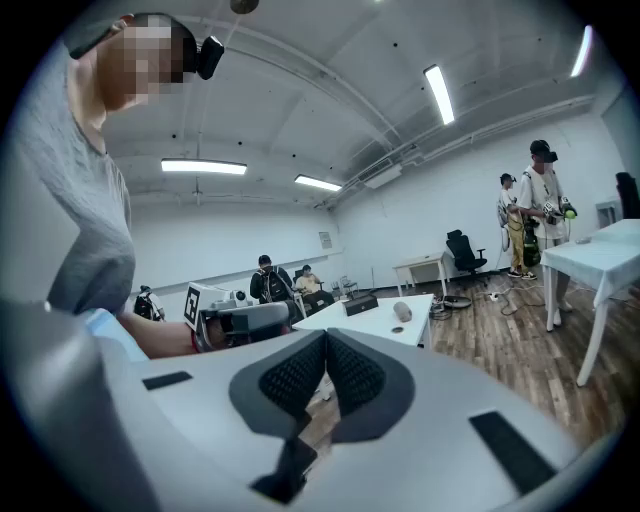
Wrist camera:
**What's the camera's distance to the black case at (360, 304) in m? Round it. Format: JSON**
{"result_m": 1.0}

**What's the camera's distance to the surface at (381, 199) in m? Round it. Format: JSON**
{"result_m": 4.2}

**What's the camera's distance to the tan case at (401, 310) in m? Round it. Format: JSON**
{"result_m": 0.7}

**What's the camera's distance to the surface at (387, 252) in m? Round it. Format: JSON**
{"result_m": 4.2}

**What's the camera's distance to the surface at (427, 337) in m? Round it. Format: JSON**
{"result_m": 0.9}

